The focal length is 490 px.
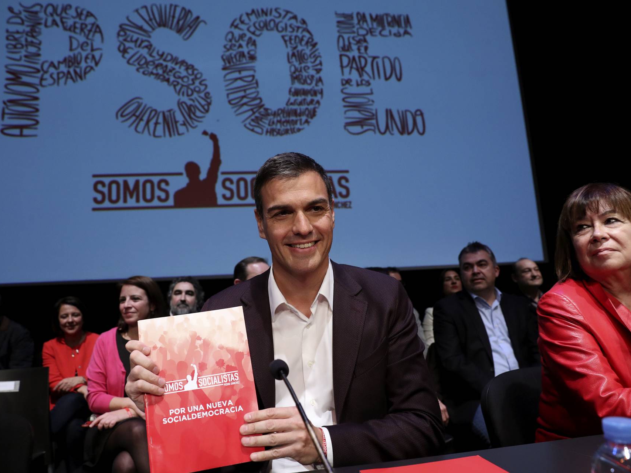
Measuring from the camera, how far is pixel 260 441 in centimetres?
112

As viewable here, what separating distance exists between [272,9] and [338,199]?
1.91m

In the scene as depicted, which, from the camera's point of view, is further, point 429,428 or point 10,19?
point 10,19

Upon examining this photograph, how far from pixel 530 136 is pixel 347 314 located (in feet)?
13.5

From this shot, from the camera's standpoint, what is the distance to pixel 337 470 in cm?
114

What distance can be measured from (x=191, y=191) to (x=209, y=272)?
0.74m

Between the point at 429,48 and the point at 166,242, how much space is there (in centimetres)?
314

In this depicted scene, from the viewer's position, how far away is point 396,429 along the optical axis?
138cm

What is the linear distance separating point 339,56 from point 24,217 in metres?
3.18

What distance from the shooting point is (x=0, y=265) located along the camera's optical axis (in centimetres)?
407

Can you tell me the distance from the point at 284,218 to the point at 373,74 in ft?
11.5

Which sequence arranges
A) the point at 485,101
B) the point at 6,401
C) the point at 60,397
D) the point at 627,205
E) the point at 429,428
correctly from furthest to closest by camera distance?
the point at 485,101 > the point at 60,397 > the point at 6,401 > the point at 627,205 > the point at 429,428

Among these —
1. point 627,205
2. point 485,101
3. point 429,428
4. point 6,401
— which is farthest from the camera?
point 485,101

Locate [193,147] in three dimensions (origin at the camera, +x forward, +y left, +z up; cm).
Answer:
(439, 111, 81)

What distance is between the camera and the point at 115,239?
13.8 feet

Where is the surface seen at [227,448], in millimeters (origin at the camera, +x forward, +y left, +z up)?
(1104, 201, -483)

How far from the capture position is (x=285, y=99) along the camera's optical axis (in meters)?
4.56

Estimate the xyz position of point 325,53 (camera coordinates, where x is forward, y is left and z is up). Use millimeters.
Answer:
(4633, -91, 1749)

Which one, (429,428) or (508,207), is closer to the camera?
(429,428)

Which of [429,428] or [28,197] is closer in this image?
[429,428]

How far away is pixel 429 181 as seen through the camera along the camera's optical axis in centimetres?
467

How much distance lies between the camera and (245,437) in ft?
3.67

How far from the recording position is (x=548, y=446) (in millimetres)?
1205
